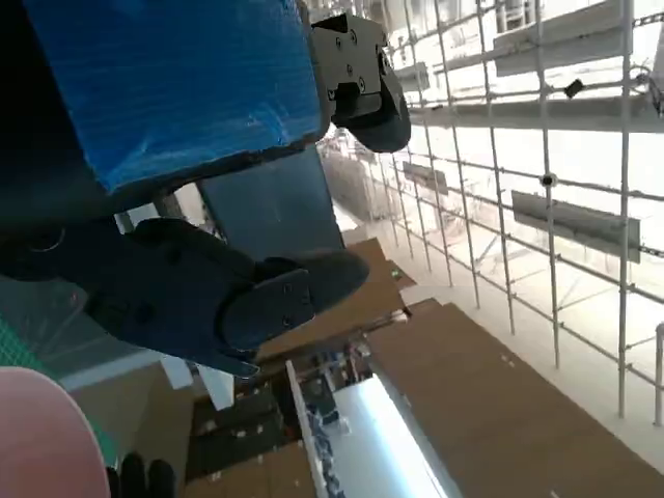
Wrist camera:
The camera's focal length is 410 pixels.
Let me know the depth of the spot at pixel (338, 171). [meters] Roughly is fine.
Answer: 5.10 meters
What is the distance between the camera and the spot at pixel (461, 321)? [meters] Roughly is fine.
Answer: 3.60 meters
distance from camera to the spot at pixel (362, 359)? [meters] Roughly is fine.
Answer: 3.57 meters
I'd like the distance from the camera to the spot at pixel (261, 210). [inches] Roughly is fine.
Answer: 51 inches
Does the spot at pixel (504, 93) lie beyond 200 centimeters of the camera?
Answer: yep
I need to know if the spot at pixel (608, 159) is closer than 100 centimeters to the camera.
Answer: nope
